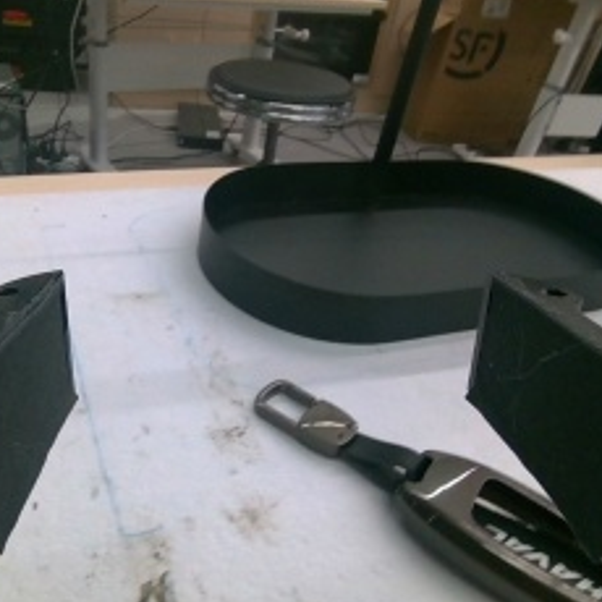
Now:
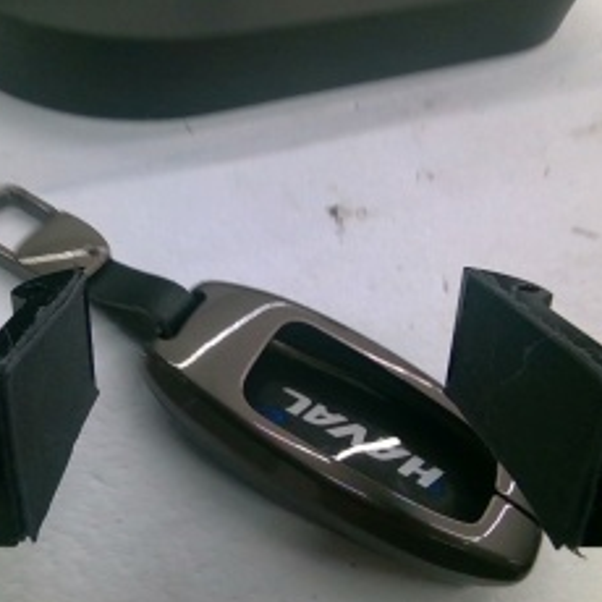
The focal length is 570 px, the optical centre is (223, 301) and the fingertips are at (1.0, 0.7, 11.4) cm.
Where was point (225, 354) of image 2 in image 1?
[455, 494]
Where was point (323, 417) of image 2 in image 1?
[517, 545]
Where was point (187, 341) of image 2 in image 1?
[429, 483]
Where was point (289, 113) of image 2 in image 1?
[444, 344]
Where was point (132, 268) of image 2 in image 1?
[374, 438]
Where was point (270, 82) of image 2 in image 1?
[432, 323]
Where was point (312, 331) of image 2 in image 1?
[503, 487]
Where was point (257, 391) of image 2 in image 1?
[477, 521]
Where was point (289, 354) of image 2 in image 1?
[485, 506]
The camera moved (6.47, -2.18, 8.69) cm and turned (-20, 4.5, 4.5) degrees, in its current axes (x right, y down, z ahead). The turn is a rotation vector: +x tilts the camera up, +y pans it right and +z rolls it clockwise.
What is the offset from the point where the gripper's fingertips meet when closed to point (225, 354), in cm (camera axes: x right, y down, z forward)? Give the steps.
Match in image 1: (455, 494)
Lens distortion: small
Without the rotation = (455, 494) rotated by (20, -4.5, -4.5) degrees = (400, 270)
Disparity in x = 400 − 225 = 175 px
Pixels from centre = 400 − 223 = 177 px
Depth = (focal length × move right − pixels from centre × move ahead) ÷ disparity = (570 × 6.47 − 177 × 8.69) ÷ 175 = (3687.9 − 1538.13) ÷ 175 = 2149.77 ÷ 175 = 12.3 cm
Right of the camera = (x − centre x) × depth ÷ focal length = (225 − 223) × 12.3 ÷ 570 = 0.0 cm
Down from the camera = (y − centre y) × depth ÷ focal length = (354 − 301) × 12.3 ÷ 570 = 1.1 cm
From the fingertips = (right, down, depth) − fingertips = (0.0, 1.1, 12.3) − (1.0, 0.7, 11.4) = (-1.0, 0.4, 0.9) cm
If I closed now, would that point be between the fingertips? maybe
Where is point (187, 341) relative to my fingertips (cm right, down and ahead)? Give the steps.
Match in image 1: (429, 483)
Lens distortion: small
Without the rotation = (429, 483) rotated by (20, -4.5, -4.5) degrees = (377, 263)
Disparity in x = 377 − 187 = 190 px
Pixels from centre = 377 − 223 = 154 px
Depth = (focal length × move right − pixels from centre × move ahead) ÷ disparity = (570 × 6.47 − 154 × 8.69) ÷ 190 = (3687.9 − 1338.26) ÷ 190 = 2349.64 ÷ 190 = 12.4 cm
Right of the camera = (x − centre x) × depth ÷ focal length = (187 − 223) × 12.4 ÷ 570 = -0.8 cm
Down from the camera = (y − centre y) × depth ÷ focal length = (341 − 301) × 12.4 ÷ 570 = 0.9 cm
From the fingertips = (right, down, depth) − fingertips = (-0.8, 0.9, 12.4) − (1.0, 0.7, 11.4) = (-1.8, 0.2, 1.0) cm
If I closed now, would that point be between the fingertips? maybe
